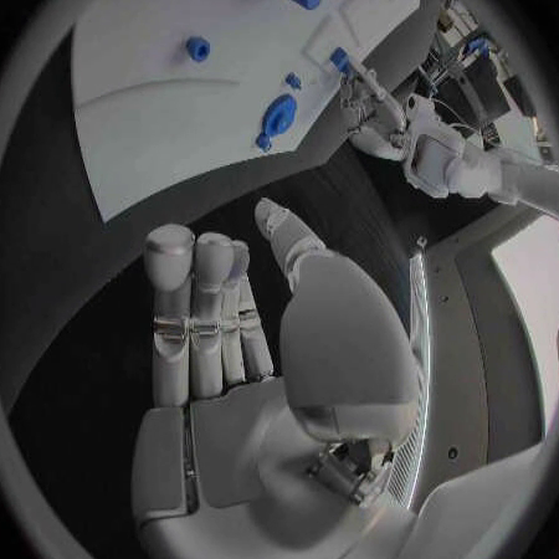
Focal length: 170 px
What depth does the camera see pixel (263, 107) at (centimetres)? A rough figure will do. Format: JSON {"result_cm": 18}
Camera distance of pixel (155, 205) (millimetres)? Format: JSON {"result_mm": 184}
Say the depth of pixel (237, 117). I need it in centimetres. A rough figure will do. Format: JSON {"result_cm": 16}
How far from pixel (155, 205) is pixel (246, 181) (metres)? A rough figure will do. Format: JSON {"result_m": 0.21}
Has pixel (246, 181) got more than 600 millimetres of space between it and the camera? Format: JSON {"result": false}
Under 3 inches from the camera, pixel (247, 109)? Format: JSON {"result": false}
